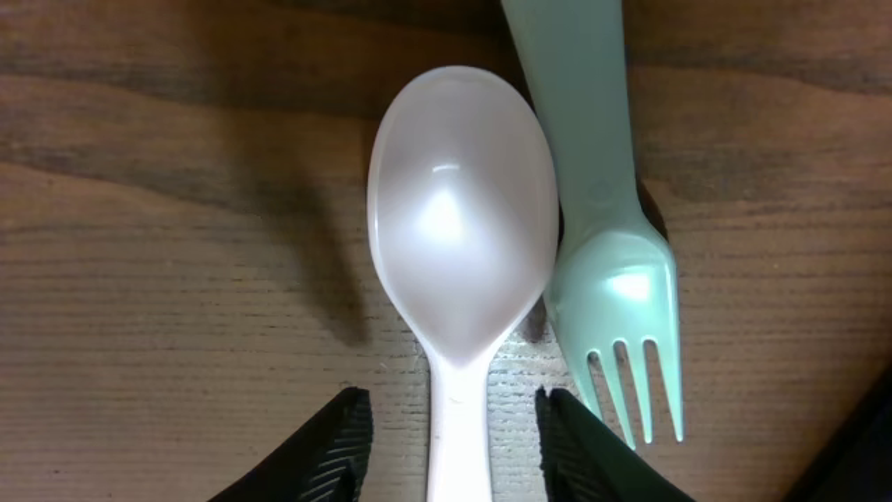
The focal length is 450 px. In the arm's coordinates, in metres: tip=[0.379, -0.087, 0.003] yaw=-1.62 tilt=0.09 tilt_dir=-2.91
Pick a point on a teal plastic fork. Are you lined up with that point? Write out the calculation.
Teal plastic fork: at (611, 293)
Going straight down, the gripper lands at: (444, 407)
Gap right in the image ~ 0.032 m
Gap up in the image ~ 0.028 m
Image right, in the arm's axes = (cos(yaw), sin(yaw)) = (cos(-1.62), sin(-1.62)) = (-0.049, -0.999)
Image up, in the arm's axes = (-sin(yaw), cos(yaw)) = (0.999, -0.049)
Move = gap right * image right + gap up * image up = 0.032 * (-0.049, -0.999) + 0.028 * (0.999, -0.049) = (0.026, -0.033) m
Target = tip + move = (0.379, -0.087) + (0.026, -0.033) = (0.405, -0.120) m
Distance to move = sqrt(0.026**2 + (-0.033)**2) = 0.042 m
Lined up (within 0.02 m)? 0.042 >= 0.02, so no
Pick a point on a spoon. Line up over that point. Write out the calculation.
Spoon: at (463, 188)
Going straight down, the gripper lands at: (444, 407)
Gap right in the image ~ 0.003 m
Gap up in the image ~ 0.050 m
Image right, in the arm's axes = (cos(yaw), sin(yaw)) = (cos(-1.62), sin(-1.62)) = (-0.049, -0.999)
Image up, in the arm's axes = (-sin(yaw), cos(yaw)) = (0.999, -0.049)
Move = gap right * image right + gap up * image up = 0.003 * (-0.049, -0.999) + 0.050 * (0.999, -0.049) = (0.050, -0.005) m
Target = tip + move = (0.379, -0.087) + (0.050, -0.005) = (0.429, -0.092) m
Distance to move = sqrt(0.050**2 + (-0.005)**2) = 0.050 m
Lined up already (within 0.02 m)? 0.050 >= 0.02, so no
